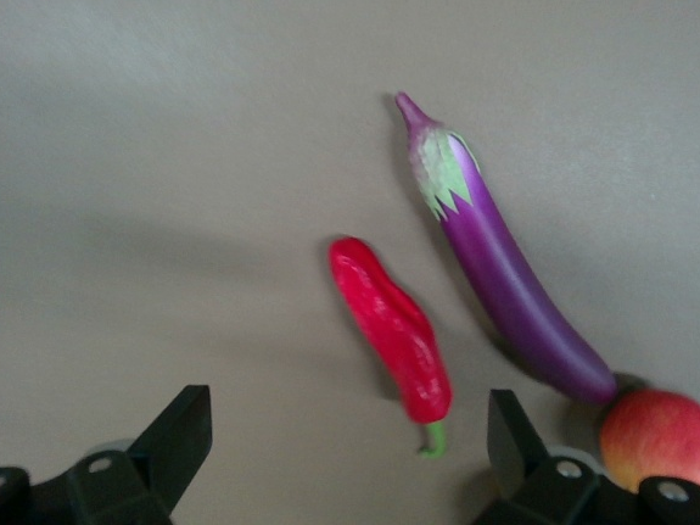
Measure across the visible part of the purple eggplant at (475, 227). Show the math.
Actual span ~ 23.5 cm
Edges: (397, 105), (587, 402)
Span in pixels = sqrt((587 - 397)**2 + (402 - 105)**2) = 353 px
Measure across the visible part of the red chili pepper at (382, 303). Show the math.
Actual span ~ 13.2 cm
Edges: (349, 237), (441, 419)
Span in pixels = sqrt((441 - 349)**2 + (419 - 237)**2) = 204 px
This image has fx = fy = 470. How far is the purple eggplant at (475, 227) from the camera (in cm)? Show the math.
Distance = focal length * actual span / span in pixels = 470 * 23.5 / 353 = 31.3 cm
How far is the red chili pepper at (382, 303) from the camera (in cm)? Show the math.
Distance = focal length * actual span / span in pixels = 470 * 13.2 / 204 = 30.4 cm
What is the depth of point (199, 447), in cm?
14.2
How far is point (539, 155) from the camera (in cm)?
30.8
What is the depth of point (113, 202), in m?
0.30
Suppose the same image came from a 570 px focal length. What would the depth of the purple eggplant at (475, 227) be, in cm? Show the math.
Distance = focal length * actual span / span in pixels = 570 * 23.5 / 353 = 37.9 cm
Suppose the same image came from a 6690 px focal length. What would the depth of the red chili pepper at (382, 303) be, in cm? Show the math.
Distance = focal length * actual span / span in pixels = 6690 * 13.2 / 204 = 432.9 cm
